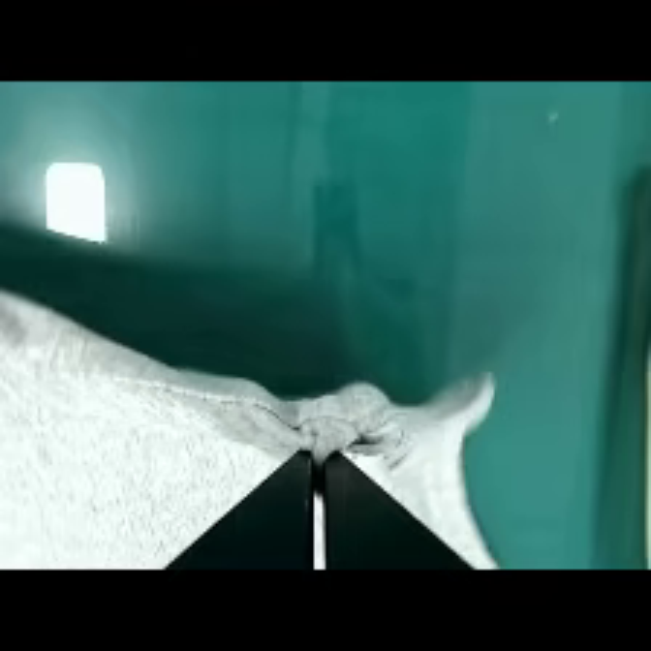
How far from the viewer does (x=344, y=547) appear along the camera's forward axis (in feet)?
0.386

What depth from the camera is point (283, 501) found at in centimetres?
13.2

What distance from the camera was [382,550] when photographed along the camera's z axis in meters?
0.109

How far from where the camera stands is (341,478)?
0.469 ft

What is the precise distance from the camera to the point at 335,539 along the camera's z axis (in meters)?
0.124

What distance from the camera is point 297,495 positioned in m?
0.135

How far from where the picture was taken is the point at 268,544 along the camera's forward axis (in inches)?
4.45

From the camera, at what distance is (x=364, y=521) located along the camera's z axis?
0.397 ft
